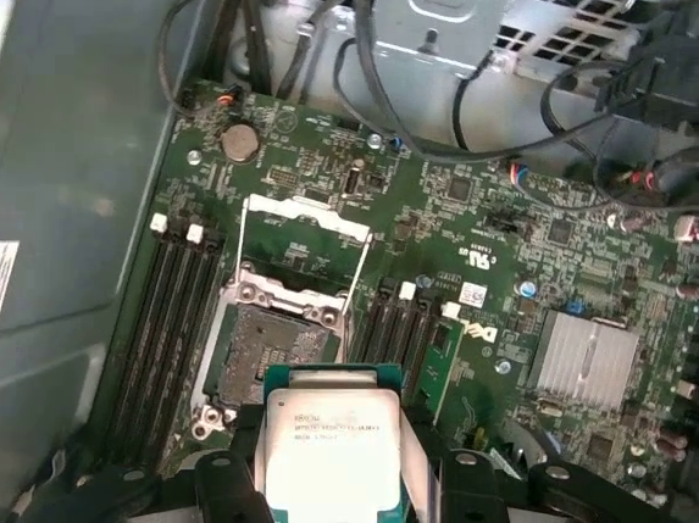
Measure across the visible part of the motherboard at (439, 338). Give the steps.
Physical size ≈ 30.5 cm
Edges: (134, 264), (680, 398)
Size in pixels = sqrt((680 - 134)^2 + (398 - 264)^2) = 562 px
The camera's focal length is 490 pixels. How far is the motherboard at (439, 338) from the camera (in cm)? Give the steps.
Depth = focal length * physical size / size in pixels = 490 * 30.5 / 562 = 26.6 cm
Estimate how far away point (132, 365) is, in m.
0.269
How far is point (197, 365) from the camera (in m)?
0.269
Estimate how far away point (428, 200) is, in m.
0.265
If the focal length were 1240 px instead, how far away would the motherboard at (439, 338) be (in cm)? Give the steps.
Depth = focal length * physical size / size in pixels = 1240 * 30.5 / 562 = 67.3 cm
